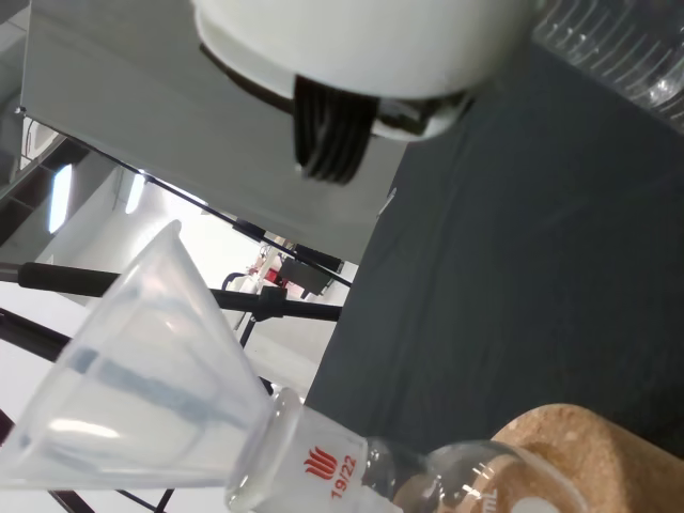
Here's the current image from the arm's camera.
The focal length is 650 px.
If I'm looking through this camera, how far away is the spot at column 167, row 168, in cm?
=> ~209.7 cm
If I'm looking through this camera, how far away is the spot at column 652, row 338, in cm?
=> ~18.7 cm
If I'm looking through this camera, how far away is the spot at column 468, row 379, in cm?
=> ~29.3 cm
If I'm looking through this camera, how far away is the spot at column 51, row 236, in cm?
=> ~561.1 cm
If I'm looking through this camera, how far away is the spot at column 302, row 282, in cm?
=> ~487.3 cm
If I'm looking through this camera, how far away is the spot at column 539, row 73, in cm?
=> ~45.0 cm
